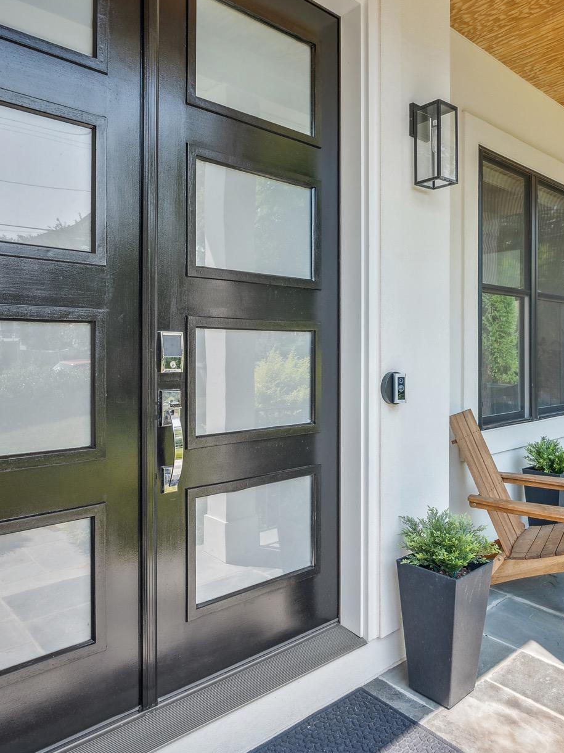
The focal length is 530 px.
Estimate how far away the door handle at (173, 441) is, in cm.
162.9
